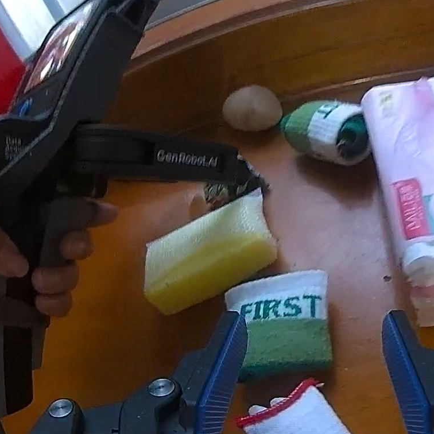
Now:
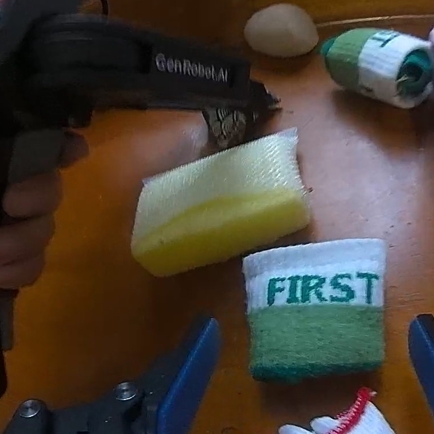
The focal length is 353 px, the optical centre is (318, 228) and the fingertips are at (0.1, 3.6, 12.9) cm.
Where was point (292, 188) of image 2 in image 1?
[258, 233]
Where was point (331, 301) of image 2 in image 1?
[284, 316]
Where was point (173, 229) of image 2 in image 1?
[175, 274]
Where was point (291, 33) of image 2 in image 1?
[256, 111]
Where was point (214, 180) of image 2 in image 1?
[203, 234]
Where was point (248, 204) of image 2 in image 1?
[227, 248]
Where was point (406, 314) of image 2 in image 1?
[352, 327]
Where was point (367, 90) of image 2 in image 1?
[317, 154]
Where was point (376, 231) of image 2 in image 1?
[327, 266]
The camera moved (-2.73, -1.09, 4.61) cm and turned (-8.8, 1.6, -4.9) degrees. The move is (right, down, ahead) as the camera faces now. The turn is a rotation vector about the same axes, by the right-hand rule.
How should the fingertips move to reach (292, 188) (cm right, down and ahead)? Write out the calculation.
Same point in image 1: (258, 233)
Lens distortion: small
Without the rotation = (258, 233) rotated by (8.8, -1.6, 4.9) degrees = (249, 173)
Parallax in x = 249 - 292 = -43 px
Pixels from centre = 249 - 318 = -69 px
Depth = (focal length · move right - pixels from centre · move ahead) / parallax = (353 · (-2.73) - (-69) · 4.61) / (-43) = (-963.69 - (-318.09)) / (-43) = -645.6 / (-43) = 15.0 cm
Right of the camera = (x - centre x) · depth / focal length = (292 - 318) · 15.0 / 353 = -1.1 cm
Down from the camera = (y - centre y) · depth / focal length = (188 - 228) · 15.0 / 353 = -1.7 cm
Offset = (right, down, depth) - fingertips = (-1.1, -1.7, 15.0) - (0.1, 3.6, 12.9) = (-1.2, -5.3, 2.1) cm
Between the fingers? no
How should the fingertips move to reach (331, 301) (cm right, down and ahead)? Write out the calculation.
Same point in image 1: (284, 316)
Lens distortion: small
Without the rotation = (284, 316) rotated by (8.8, -1.6, 4.9) degrees = (270, 257)
Parallax in x = 270 - 331 = -61 px
Pixels from centre = 270 - 318 = -48 px
Depth = (focal length · move right - pixels from centre · move ahead) / parallax = (353 · (-2.73) - (-48) · 4.61) / (-61) = (-963.69 - (-221.28)) / (-61) = -742.41 / (-61) = 12.2 cm
Right of the camera = (x - centre x) · depth / focal length = (331 - 318) · 12.2 / 353 = 0.4 cm
Down from the camera = (y - centre y) · depth / focal length = (301 - 228) · 12.2 / 353 = 2.5 cm
Offset = (right, down, depth) - fingertips = (0.4, 2.5, 12.2) - (0.1, 3.6, 12.9) = (0.3, -1.1, -0.7) cm
Between the fingers? maybe
